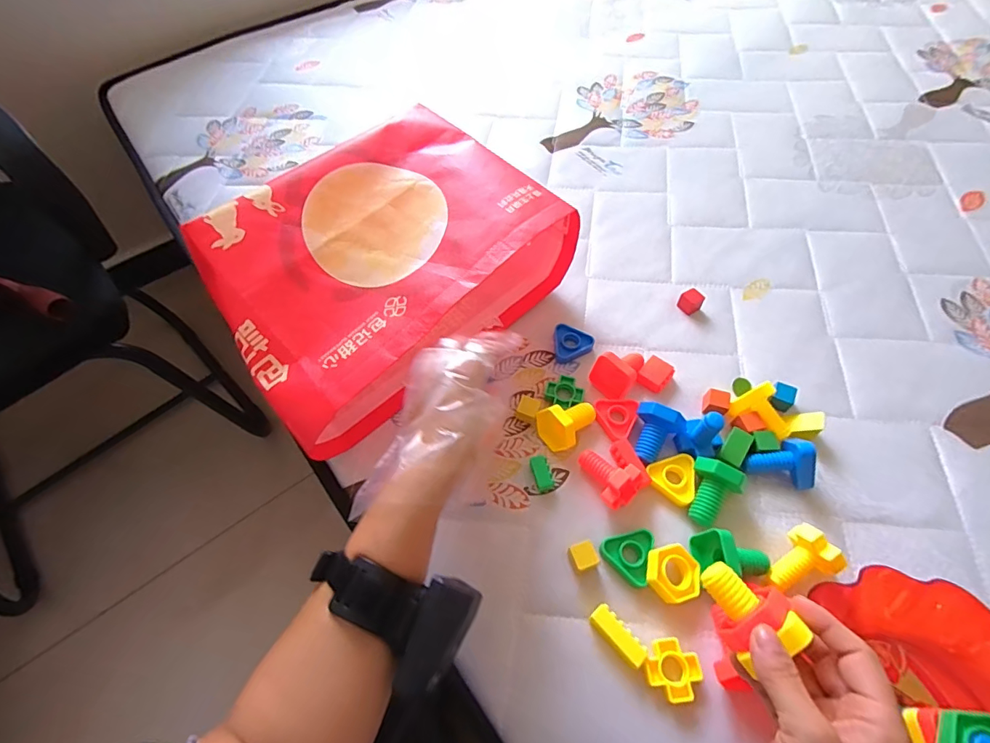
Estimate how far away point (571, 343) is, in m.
0.522
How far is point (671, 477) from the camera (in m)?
0.441
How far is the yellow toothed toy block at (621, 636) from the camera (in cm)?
37.2
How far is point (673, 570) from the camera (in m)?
0.385
